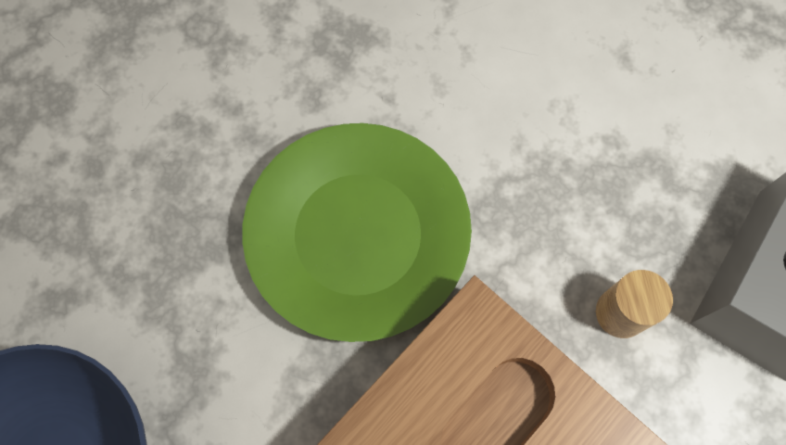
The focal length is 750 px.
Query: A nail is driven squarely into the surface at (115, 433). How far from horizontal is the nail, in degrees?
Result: 58 degrees
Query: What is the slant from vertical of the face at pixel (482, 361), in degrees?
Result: 90 degrees
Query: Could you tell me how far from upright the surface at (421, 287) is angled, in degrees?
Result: 67 degrees
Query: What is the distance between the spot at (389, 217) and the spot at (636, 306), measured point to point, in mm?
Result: 190 millimeters
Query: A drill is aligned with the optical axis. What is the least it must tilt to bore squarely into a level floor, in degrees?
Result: 18 degrees
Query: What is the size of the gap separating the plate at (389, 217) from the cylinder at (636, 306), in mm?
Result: 101 millimeters
